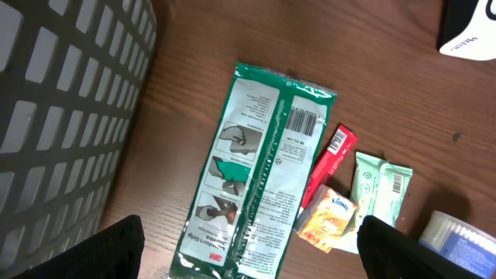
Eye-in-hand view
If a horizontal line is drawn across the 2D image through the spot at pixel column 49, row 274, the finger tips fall above it.
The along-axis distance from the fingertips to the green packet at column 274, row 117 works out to 23 centimetres.
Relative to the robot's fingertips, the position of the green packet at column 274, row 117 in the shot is higher.
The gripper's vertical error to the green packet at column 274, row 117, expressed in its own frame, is 5 centimetres down.
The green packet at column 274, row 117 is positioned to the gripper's right.
